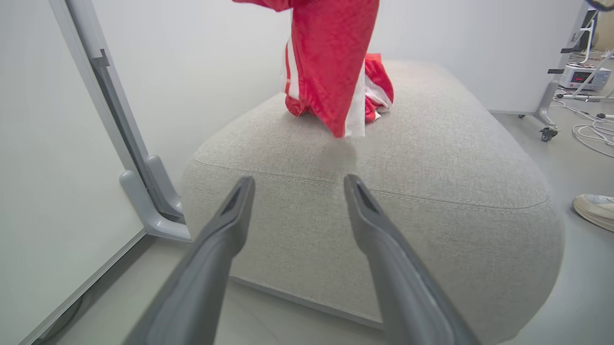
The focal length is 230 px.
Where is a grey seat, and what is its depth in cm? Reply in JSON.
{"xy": [431, 158], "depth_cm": 29.0}
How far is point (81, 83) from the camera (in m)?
0.439
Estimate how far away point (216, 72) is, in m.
0.803
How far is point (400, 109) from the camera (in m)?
0.405
